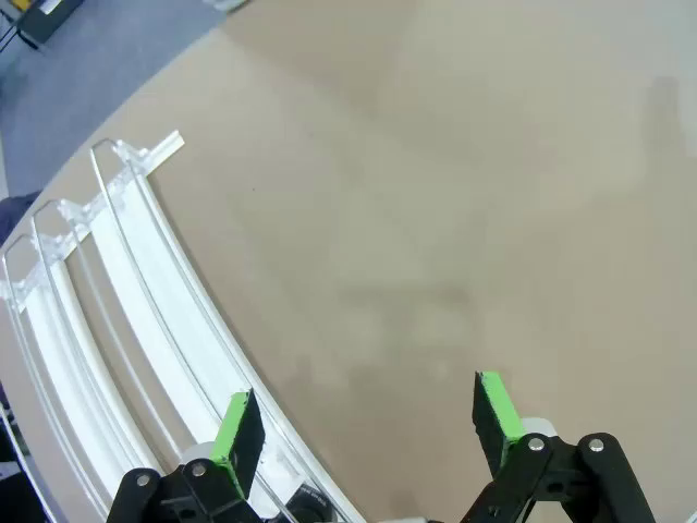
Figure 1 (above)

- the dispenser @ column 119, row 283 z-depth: 27.0 cm
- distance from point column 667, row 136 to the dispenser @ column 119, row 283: 45.5 cm
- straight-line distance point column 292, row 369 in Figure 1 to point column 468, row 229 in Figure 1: 14.6 cm
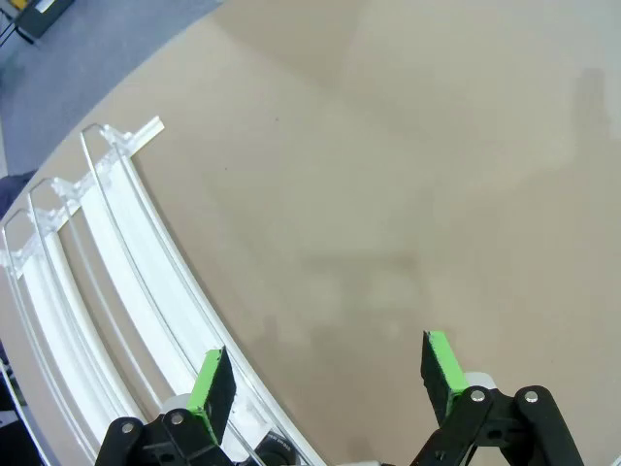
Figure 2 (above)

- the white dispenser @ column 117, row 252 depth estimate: 26.9 cm
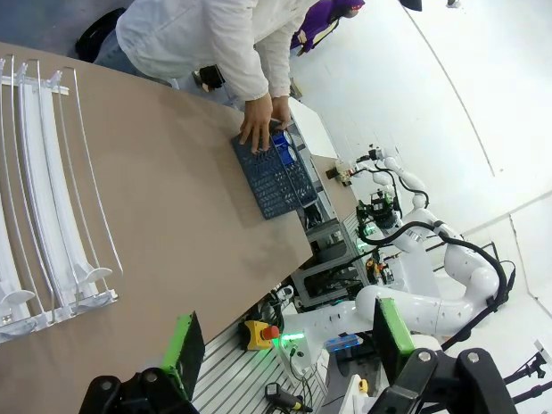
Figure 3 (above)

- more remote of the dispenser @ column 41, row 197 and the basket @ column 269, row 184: the basket
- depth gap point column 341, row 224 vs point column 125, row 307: 227.6 cm
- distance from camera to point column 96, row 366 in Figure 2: 26.0 cm
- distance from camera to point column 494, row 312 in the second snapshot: 22.9 cm
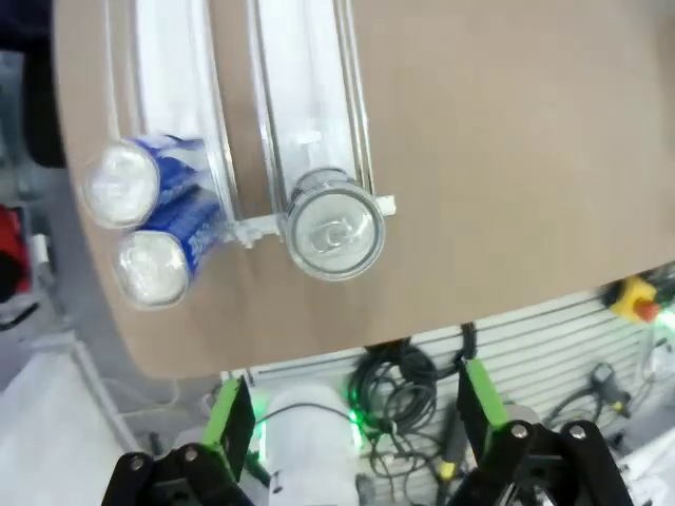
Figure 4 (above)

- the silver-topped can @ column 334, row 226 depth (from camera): 20.5 cm
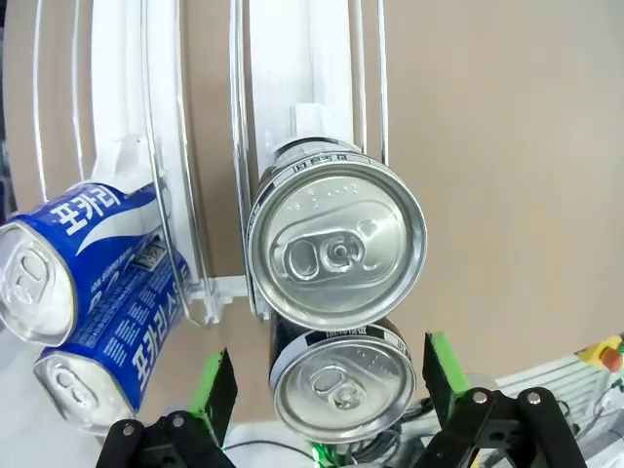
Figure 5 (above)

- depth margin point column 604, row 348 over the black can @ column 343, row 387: 35.4 cm
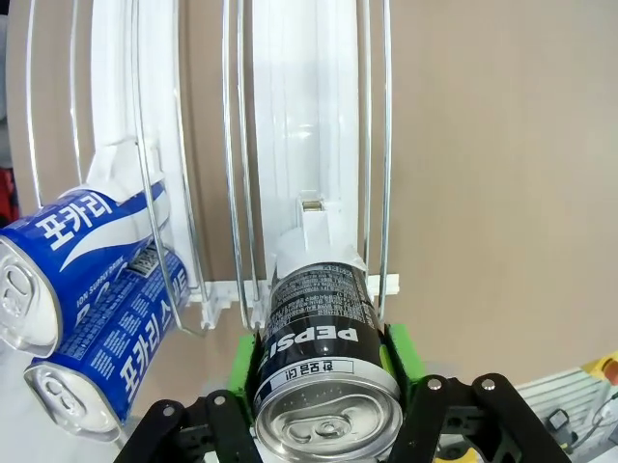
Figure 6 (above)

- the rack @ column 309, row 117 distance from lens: 20.8 cm
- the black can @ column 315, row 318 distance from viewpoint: 12.7 cm
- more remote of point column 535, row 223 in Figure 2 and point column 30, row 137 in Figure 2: point column 30, row 137 in Figure 2
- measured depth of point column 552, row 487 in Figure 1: 8.4 cm
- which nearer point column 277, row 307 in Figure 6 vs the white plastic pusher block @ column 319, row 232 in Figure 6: point column 277, row 307 in Figure 6
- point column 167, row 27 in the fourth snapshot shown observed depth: 26.8 cm
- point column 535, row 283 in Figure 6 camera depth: 27.1 cm
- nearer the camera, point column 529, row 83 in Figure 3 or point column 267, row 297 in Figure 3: point column 267, row 297 in Figure 3
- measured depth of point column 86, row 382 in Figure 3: 32.1 cm
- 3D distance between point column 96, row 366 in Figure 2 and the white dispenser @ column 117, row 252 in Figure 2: 10.6 cm
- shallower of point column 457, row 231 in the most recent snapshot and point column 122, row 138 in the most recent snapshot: point column 122, row 138 in the most recent snapshot
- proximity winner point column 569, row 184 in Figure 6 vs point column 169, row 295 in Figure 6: point column 169, row 295 in Figure 6
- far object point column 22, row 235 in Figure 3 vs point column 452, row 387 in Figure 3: point column 22, row 235 in Figure 3
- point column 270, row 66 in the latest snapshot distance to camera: 19.5 cm
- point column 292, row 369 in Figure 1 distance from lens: 24.9 cm
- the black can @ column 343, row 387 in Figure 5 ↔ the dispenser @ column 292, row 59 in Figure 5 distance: 19.5 cm
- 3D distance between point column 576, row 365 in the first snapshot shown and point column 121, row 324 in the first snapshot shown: 32.9 cm
